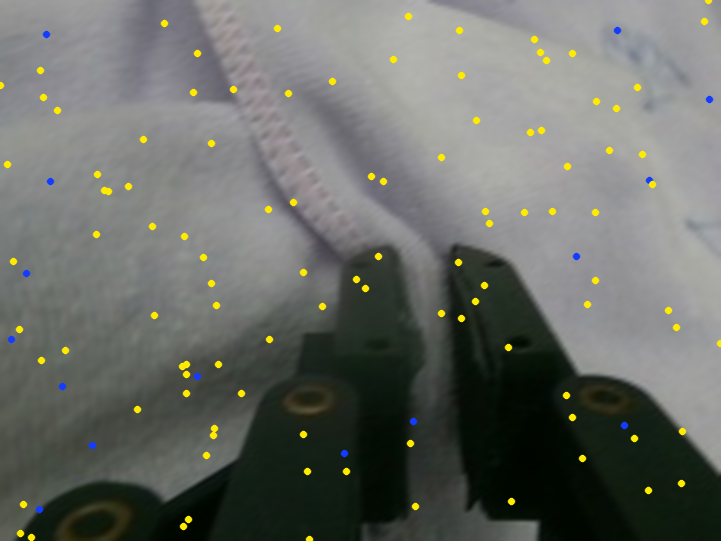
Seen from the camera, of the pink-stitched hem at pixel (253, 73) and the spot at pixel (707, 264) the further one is the spot at pixel (707, 264).
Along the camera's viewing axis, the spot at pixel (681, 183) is 169 millimetres out.
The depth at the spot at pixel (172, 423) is 92 millimetres.
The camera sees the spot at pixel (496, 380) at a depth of 78 millimetres.
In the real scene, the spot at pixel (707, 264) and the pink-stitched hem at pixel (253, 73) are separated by 120 millimetres, point to point.
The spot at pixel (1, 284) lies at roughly 88 millimetres from the camera.
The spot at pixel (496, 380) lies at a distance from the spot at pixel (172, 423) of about 48 millimetres.
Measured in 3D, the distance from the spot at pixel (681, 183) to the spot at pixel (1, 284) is 162 millimetres.
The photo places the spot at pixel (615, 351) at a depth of 130 millimetres.
